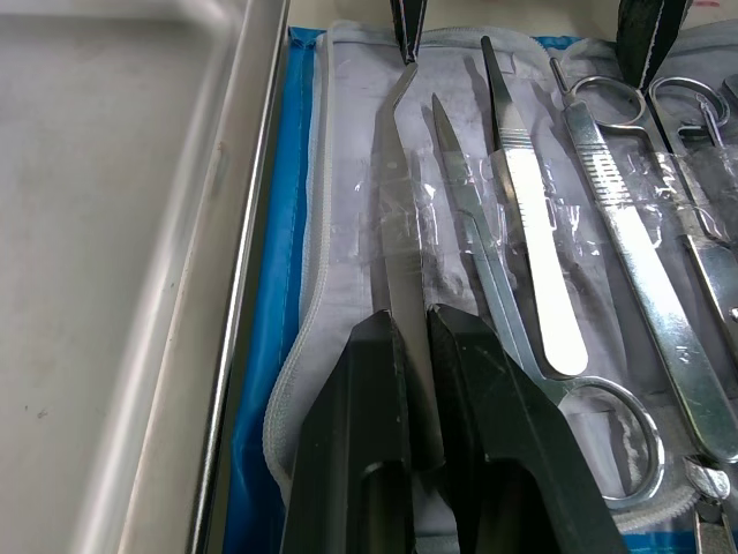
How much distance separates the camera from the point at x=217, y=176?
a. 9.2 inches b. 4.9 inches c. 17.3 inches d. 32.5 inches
b
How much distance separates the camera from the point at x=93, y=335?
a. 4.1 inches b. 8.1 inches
a
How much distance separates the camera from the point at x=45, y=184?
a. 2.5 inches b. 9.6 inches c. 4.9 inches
c
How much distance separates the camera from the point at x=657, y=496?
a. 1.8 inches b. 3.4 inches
b
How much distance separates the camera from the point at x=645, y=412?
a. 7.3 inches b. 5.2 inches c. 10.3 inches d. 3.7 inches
d
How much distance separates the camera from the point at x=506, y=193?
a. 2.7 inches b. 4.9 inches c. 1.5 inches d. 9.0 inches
b
